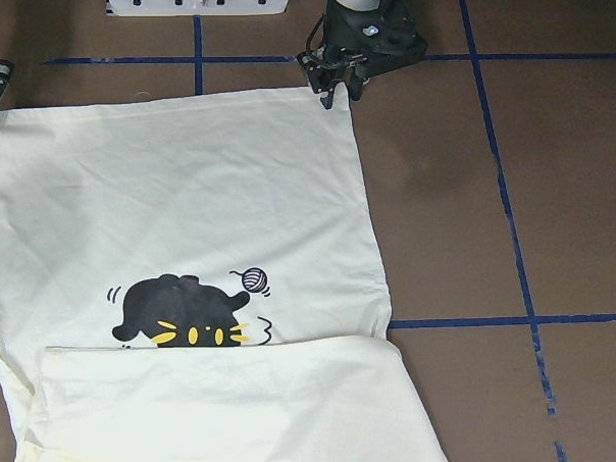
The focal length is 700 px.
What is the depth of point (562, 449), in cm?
79.5
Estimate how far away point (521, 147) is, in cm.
96.7
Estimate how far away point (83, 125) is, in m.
0.933
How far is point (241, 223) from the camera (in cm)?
89.2
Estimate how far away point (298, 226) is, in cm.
89.1
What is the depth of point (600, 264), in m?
0.891
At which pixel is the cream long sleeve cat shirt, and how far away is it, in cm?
(209, 394), 79.9 cm
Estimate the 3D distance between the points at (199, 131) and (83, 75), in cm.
18.6
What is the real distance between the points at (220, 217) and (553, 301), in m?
0.427
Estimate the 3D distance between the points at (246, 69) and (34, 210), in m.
0.355
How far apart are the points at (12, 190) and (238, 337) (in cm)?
34.3
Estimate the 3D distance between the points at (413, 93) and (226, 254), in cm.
36.7
